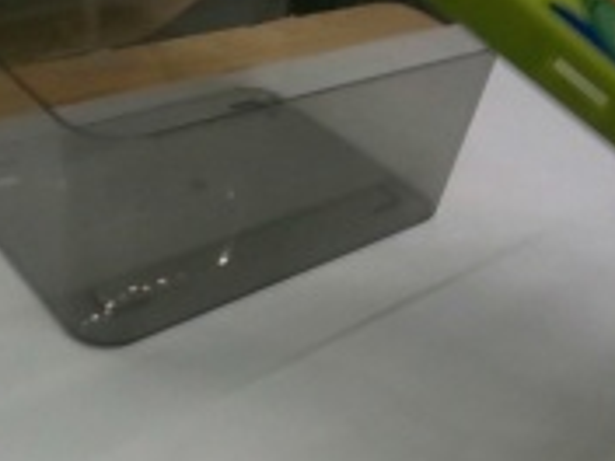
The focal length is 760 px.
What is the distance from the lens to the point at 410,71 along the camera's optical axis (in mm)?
326

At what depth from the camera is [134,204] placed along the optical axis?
0.849 ft

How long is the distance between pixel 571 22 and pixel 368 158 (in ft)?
0.522

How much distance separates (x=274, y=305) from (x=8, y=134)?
0.134 metres

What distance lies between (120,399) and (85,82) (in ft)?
0.726

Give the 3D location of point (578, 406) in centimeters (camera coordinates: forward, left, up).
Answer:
(32.7, -11.2, -7.5)

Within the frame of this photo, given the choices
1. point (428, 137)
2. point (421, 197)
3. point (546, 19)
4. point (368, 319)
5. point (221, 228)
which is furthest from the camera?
point (421, 197)

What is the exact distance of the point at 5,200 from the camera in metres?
0.302

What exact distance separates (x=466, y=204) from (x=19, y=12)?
260 millimetres

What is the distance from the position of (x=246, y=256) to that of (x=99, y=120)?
0.575 ft

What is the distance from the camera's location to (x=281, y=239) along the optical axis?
331 mm

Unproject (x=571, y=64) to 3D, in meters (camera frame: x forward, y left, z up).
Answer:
(0.182, -0.058, 0.037)

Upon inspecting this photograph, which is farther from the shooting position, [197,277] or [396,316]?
[396,316]

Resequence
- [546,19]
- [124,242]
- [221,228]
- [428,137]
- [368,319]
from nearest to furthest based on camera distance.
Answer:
[546,19]
[124,242]
[221,228]
[368,319]
[428,137]

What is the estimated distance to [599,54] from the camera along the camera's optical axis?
188mm

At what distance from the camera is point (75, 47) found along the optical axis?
16.16 inches

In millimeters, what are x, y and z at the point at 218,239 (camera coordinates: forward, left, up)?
(300, 36, -4)

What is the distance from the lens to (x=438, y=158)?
1.276 ft

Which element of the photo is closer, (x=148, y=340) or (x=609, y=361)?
(x=148, y=340)

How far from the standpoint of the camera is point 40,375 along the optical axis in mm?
278

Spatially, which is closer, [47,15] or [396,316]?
[396,316]

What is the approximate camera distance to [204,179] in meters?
0.275

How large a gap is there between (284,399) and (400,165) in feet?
0.428
